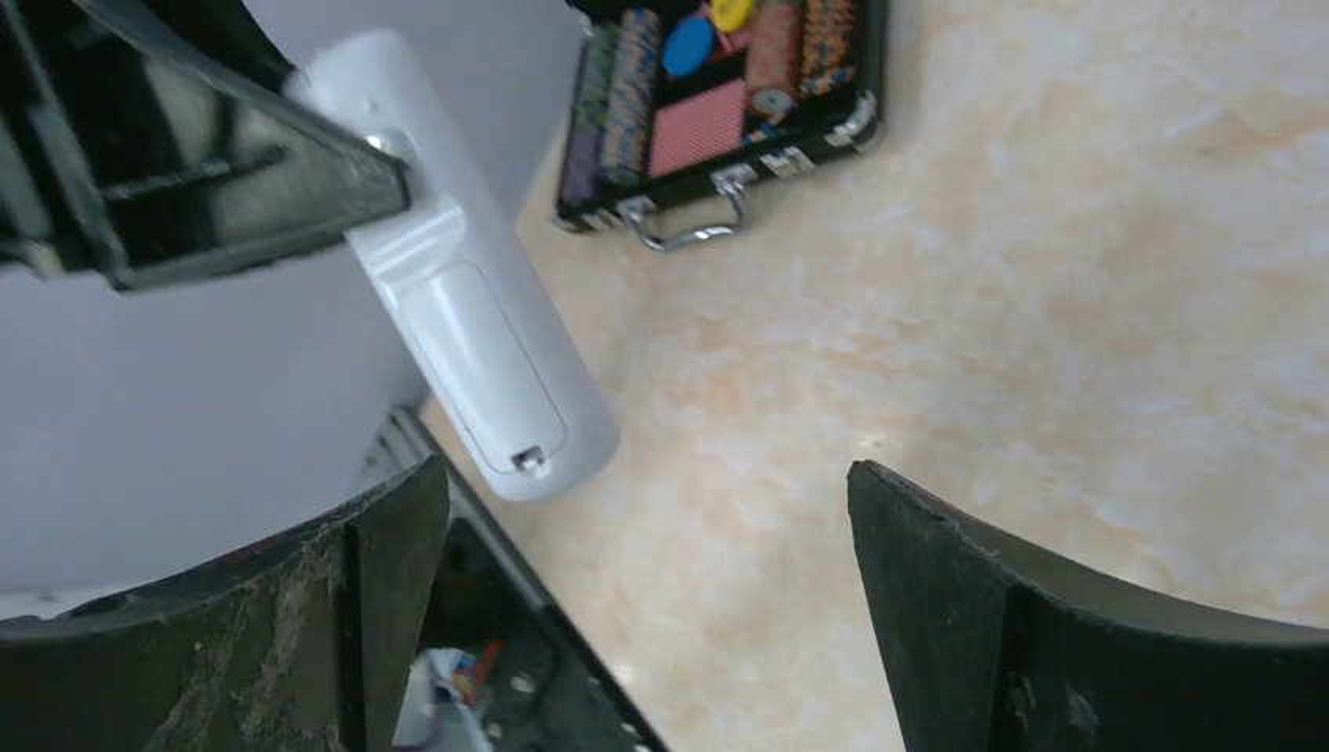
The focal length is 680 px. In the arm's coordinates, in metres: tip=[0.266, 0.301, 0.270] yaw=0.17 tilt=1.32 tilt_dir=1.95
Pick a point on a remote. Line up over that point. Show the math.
Remote: pixel (470, 312)
Where the gripper would land: (982, 573)
Error right in the picture: about -0.053 m
Error up in the picture: about 0.051 m
Picture right, in the arm's axes = (cos(yaw), sin(yaw)) = (cos(0.17), sin(0.17)) = (0.986, 0.169)
Picture up, in the arm's axes = (-sin(yaw), cos(yaw)) = (-0.169, 0.986)
Move = error right * picture right + error up * picture up = -0.053 * (0.986, 0.169) + 0.051 * (-0.169, 0.986) = (-0.061, 0.041) m
Target = tip + move = (0.266, 0.301) + (-0.061, 0.041) = (0.205, 0.342) m
Length of the move = sqrt((-0.061)^2 + 0.041^2) = 0.073 m
Lined up already (within 0.02 m)? 0.073 >= 0.02, so no
